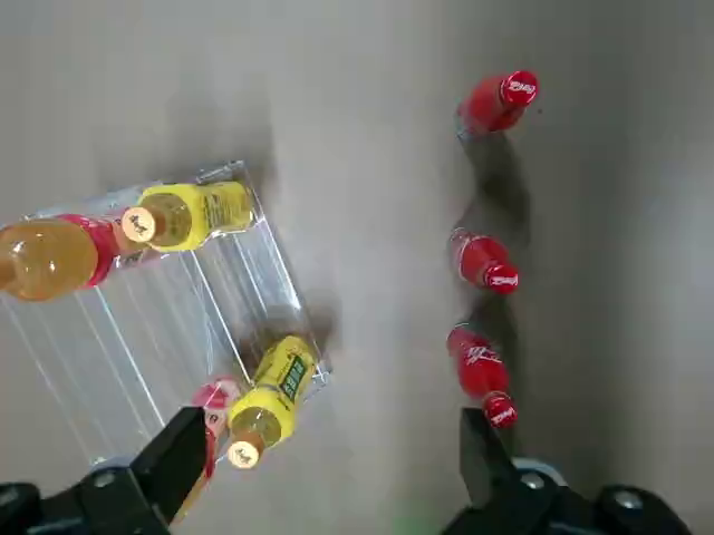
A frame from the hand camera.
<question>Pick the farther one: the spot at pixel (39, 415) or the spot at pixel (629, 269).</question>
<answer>The spot at pixel (39, 415)</answer>
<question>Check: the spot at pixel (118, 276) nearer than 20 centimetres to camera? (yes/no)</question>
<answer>No</answer>
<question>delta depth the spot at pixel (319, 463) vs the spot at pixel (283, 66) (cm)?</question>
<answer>Around 11.7 centimetres</answer>
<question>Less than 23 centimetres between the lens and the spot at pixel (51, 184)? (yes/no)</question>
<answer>No</answer>
